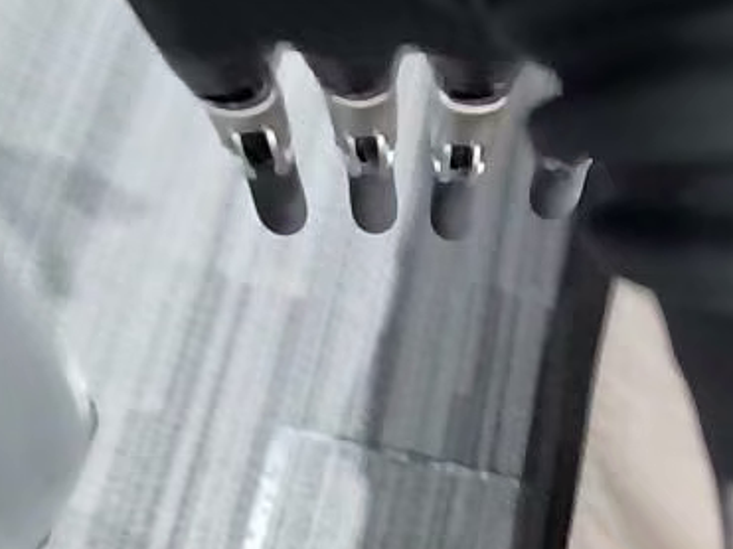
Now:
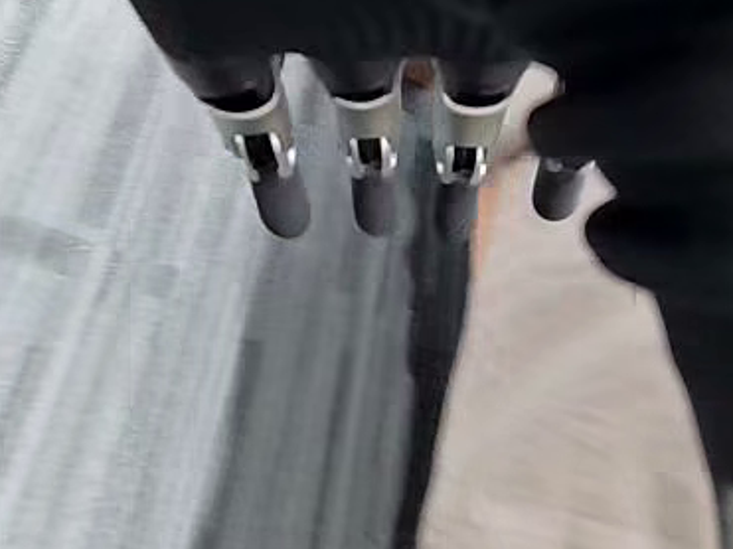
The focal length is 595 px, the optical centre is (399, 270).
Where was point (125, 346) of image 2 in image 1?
hidden
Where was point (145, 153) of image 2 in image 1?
hidden
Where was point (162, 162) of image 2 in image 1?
hidden
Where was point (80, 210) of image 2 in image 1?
hidden
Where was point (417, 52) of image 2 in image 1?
on the gripper
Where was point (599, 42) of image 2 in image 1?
on the gripper
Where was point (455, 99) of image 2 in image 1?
on the gripper
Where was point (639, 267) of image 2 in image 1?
on the gripper
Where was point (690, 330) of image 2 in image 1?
on the gripper
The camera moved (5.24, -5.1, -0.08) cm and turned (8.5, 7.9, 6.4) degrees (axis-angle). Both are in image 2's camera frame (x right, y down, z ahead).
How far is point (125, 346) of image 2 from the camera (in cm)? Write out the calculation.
Same point in image 1: hidden, so can't triangulate
Estimated depth ≈ 58.3 cm
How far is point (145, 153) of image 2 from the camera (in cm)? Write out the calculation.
Same point in image 1: hidden, so can't triangulate
Estimated depth ≈ 66.9 cm
